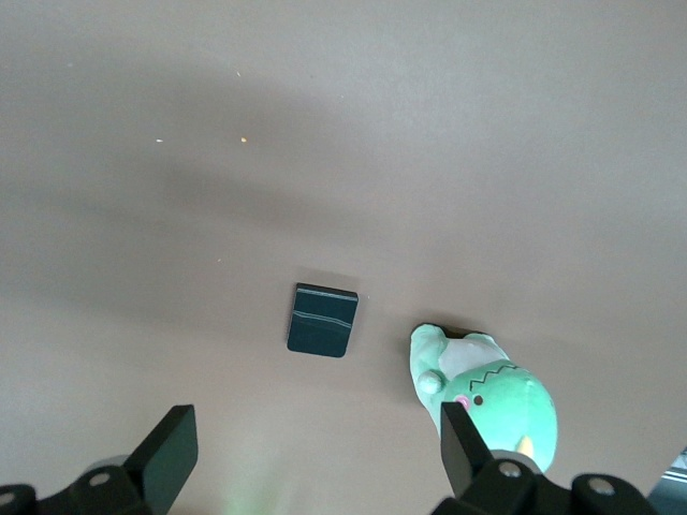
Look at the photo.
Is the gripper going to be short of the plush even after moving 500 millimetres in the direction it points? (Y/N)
N

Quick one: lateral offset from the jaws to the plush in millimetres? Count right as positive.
+130

